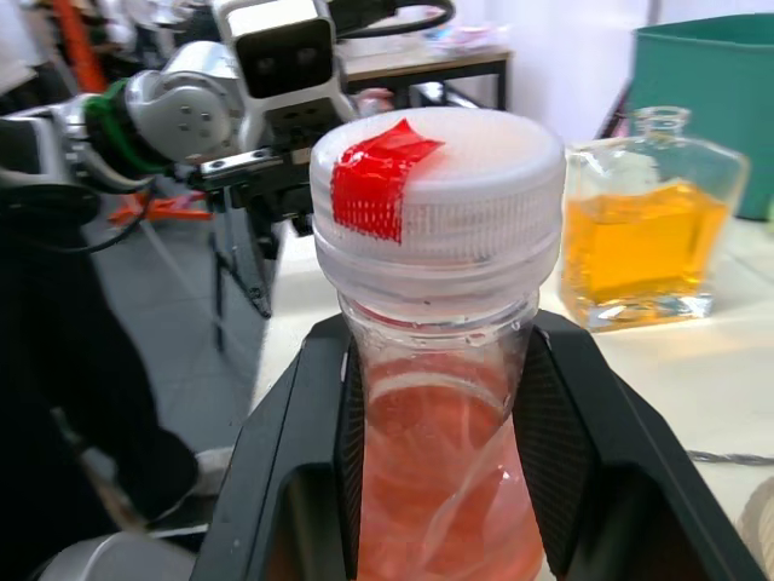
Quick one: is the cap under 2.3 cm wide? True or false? false
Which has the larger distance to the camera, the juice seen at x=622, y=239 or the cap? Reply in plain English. The juice lies farther out.
